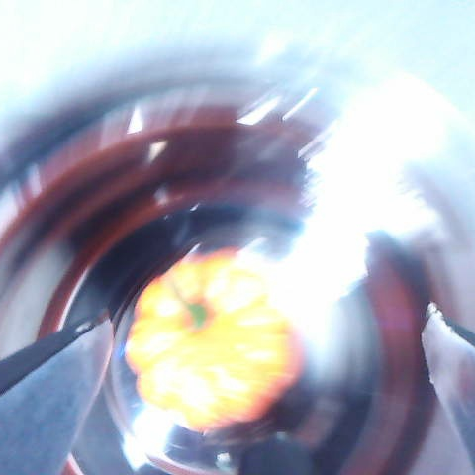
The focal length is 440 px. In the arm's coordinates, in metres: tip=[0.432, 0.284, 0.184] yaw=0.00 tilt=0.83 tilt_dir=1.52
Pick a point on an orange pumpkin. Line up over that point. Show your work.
Orange pumpkin: at (210, 342)
Going straight down, the gripper lands at: (257, 361)
Gap right in the picture ≈ -0.020 m
Gap up in the picture ≈ 0.006 m
Picture right, in the arm's axes = (cos(yaw), sin(yaw)) = (cos(0.00), sin(0.00)) = (1.000, 0.000)
Picture up, in the arm's axes = (-sin(yaw), cos(yaw)) = (0.000, 1.000)
Move = gap right * picture right + gap up * picture up = -0.020 * (1.000, 0.000) + 0.006 * (0.000, 1.000) = (-0.020, 0.006) m
Target = tip + move = (0.432, 0.284) + (-0.020, 0.006) = (0.412, 0.290) m
Length of the move = sqrt((-0.020)^2 + 0.006^2) = 0.021 m
Lined up to begin with (within 0.02 m)? 0.021 >= 0.02, so no
